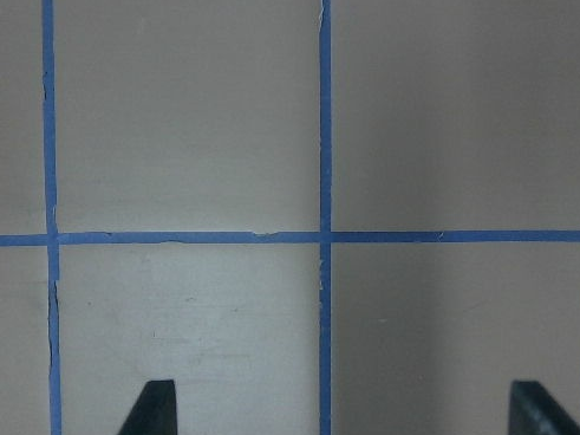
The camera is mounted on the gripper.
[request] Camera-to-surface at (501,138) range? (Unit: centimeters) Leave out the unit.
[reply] 46.1
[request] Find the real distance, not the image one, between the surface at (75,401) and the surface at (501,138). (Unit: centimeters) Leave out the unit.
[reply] 43.4
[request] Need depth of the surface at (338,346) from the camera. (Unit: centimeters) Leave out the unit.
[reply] 47.9
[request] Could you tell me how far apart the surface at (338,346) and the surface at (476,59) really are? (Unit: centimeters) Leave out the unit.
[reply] 27.3
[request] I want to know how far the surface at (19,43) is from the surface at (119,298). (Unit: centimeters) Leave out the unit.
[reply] 23.3
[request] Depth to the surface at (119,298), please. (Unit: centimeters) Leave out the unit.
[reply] 47.8
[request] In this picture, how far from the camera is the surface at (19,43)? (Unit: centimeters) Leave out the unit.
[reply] 46.0
